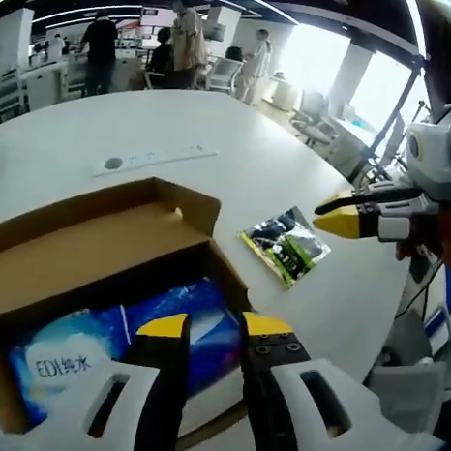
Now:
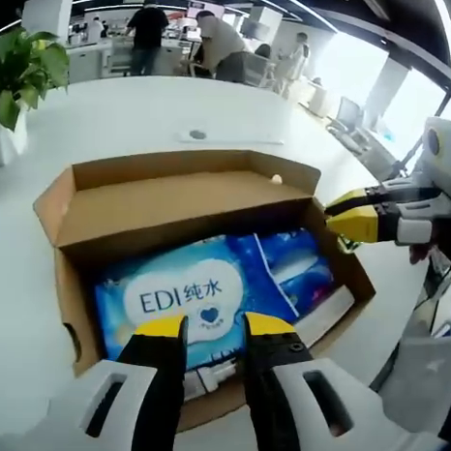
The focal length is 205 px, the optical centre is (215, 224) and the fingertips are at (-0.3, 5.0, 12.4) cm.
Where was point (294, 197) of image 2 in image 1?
[190, 243]
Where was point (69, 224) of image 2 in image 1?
out of view
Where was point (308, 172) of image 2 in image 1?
[205, 204]
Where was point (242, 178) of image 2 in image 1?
[144, 217]
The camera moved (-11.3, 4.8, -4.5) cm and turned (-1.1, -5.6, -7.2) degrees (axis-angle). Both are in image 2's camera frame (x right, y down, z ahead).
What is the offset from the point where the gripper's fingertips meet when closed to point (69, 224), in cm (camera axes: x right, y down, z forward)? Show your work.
Same point in image 1: out of view, so can't triangulate
Estimated depth ≈ 15.5 cm
Right of the camera ≈ -13.7 cm
Down from the camera ≈ -0.1 cm
Offset = (right, down, depth) - fingertips = (-13.7, -0.1, 15.5) - (-0.3, 5.0, 12.4) = (-13.4, -5.1, 3.1) cm
Is that point where the fingertips would close? no
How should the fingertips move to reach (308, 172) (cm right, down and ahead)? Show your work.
Same point in image 1: (205, 204)
Lens distortion: too large to triangulate
Estimated depth ≈ 25.8 cm
Right of the camera ≈ 12.9 cm
Down from the camera ≈ -7.3 cm
Offset = (right, down, depth) - fingertips = (12.9, -7.3, 25.8) - (-0.3, 5.0, 12.4) = (13.2, -12.3, 13.4) cm
Is that point where the fingertips would close? no
